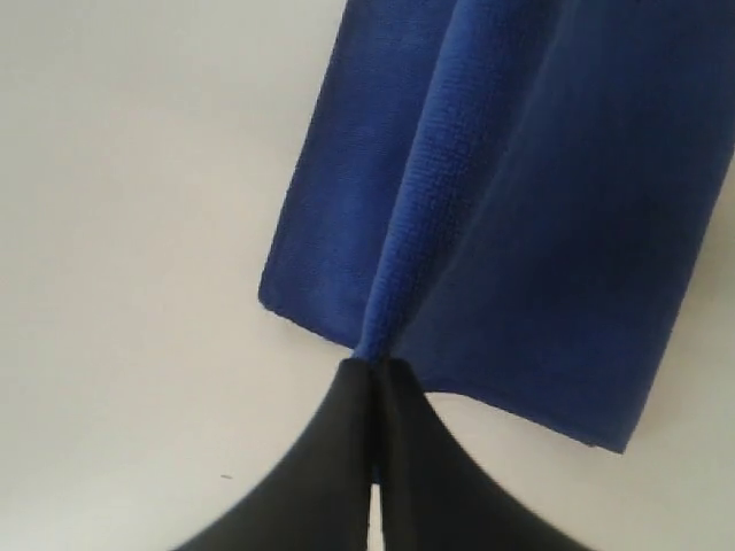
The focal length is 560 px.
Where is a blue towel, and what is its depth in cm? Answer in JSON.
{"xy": [559, 270], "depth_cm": 22.1}
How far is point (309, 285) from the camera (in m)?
0.275
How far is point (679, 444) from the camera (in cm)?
22.0
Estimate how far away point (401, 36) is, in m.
0.268
